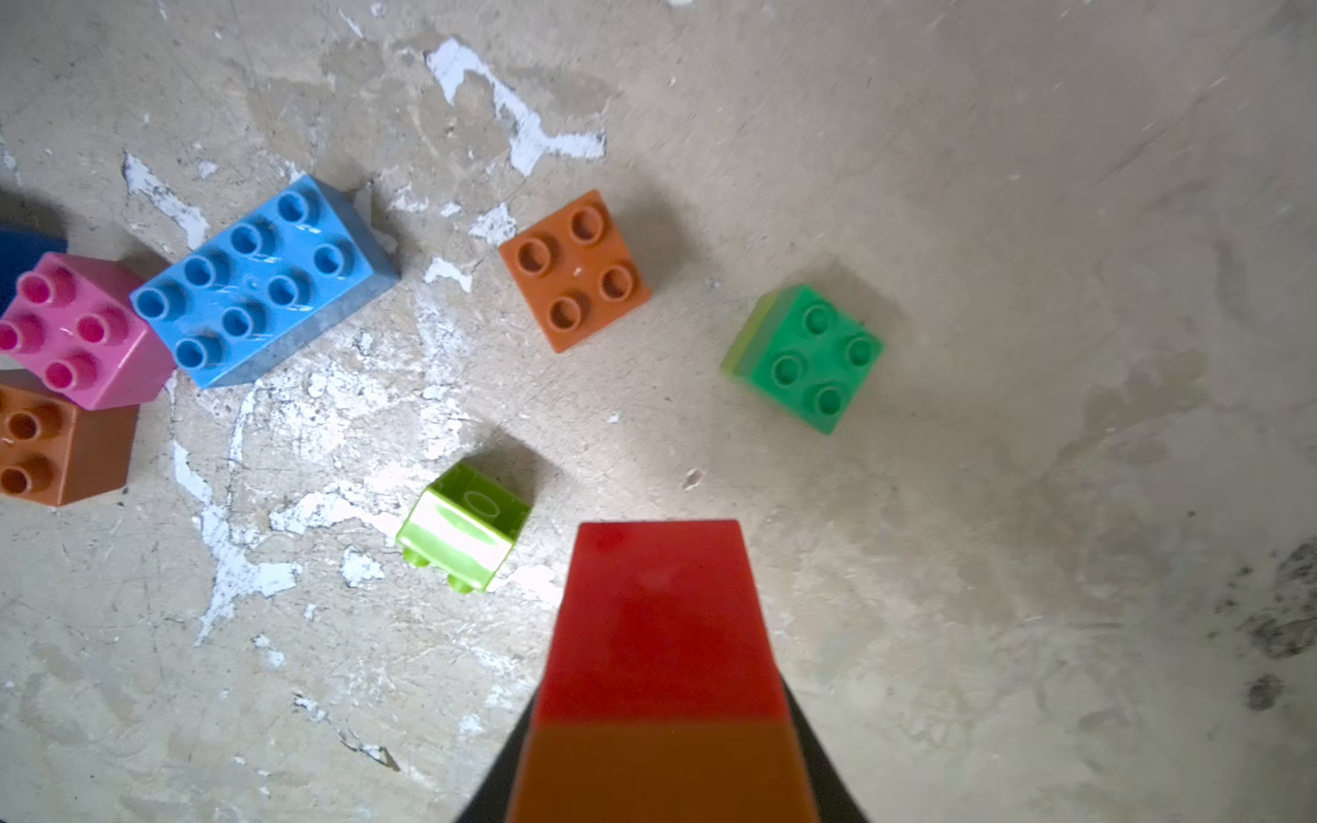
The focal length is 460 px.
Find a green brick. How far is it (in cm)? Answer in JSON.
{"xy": [464, 524], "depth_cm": 14.3}
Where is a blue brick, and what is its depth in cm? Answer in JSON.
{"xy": [295, 267], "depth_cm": 14.0}
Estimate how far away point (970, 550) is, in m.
0.20
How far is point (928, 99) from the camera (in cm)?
17.0
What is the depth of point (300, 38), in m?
0.15
